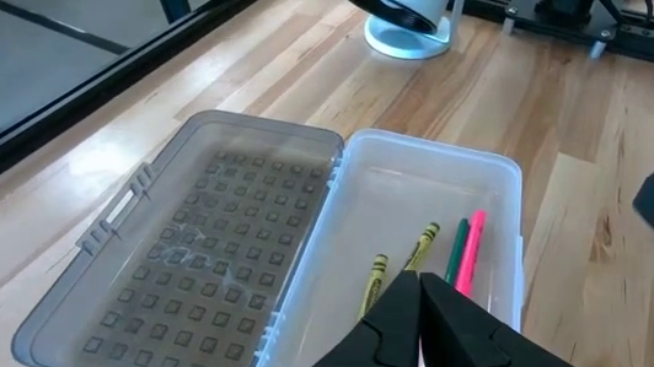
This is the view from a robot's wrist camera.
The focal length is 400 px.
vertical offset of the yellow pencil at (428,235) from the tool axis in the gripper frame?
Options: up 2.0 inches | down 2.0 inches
down 2.0 inches
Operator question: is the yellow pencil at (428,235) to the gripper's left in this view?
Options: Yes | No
No
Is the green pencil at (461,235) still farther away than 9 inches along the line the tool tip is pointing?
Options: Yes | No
No
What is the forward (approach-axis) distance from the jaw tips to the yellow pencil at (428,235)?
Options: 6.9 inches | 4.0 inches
6.9 inches
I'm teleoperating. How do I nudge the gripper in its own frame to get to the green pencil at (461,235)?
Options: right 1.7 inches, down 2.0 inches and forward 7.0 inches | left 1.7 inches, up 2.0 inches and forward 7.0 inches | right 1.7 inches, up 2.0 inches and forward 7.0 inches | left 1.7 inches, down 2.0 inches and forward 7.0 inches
right 1.7 inches, down 2.0 inches and forward 7.0 inches
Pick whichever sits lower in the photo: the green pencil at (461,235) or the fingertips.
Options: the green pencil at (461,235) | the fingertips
the fingertips
